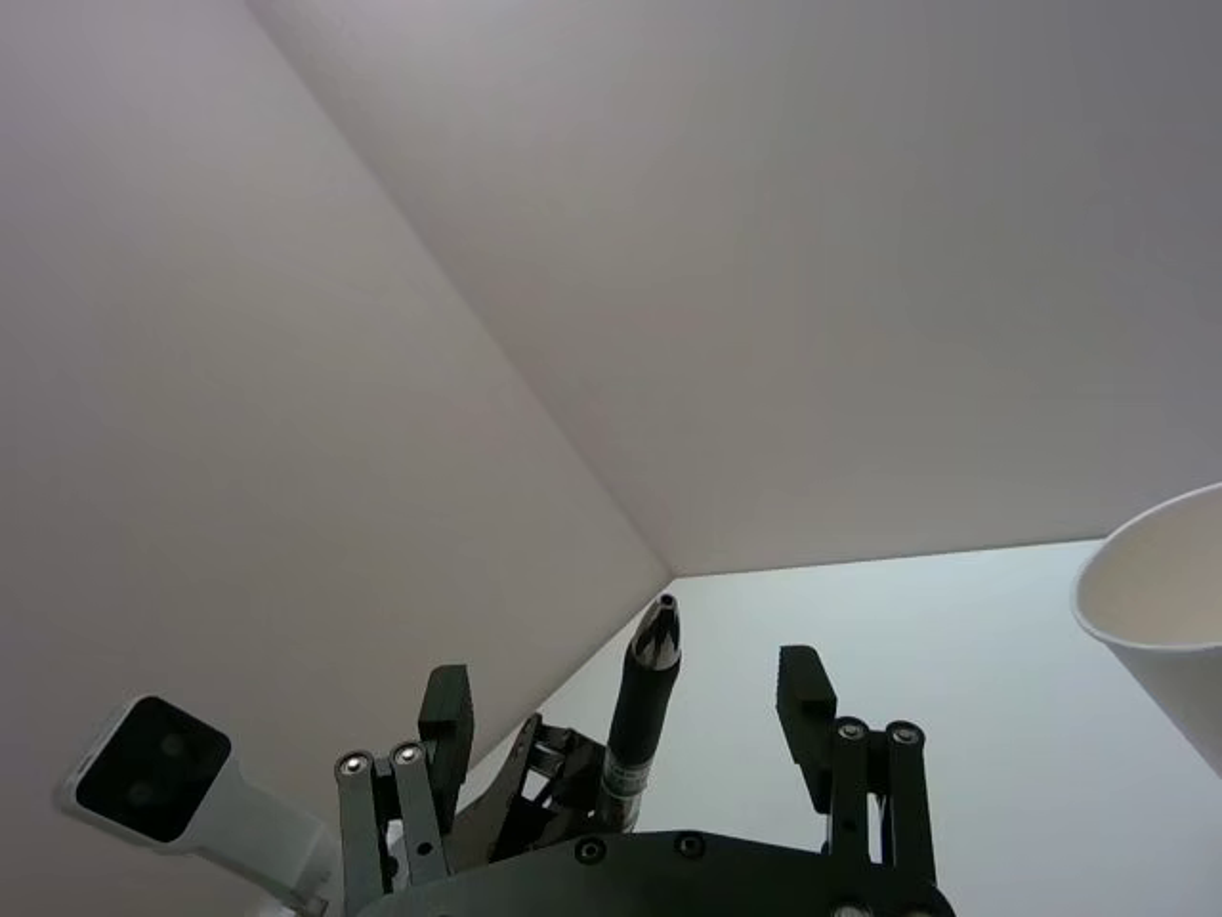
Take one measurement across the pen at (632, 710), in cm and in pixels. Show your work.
Real size: about 1.1 cm
Edge pixels: (615, 707), (664, 717)
Apparent size = sqrt((664 - 615)^2 + (717 - 707)^2) = 50 px
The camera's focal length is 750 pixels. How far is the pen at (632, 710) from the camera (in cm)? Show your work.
Depth = focal length * real size / apparent size = 750 * 1.1 / 50 = 16.5 cm
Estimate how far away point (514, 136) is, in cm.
63.4
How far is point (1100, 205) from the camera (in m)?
0.361
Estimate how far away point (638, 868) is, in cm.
10.5
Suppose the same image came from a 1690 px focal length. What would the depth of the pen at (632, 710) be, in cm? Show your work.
Depth = focal length * real size / apparent size = 1690 * 1.1 / 50 = 37.2 cm
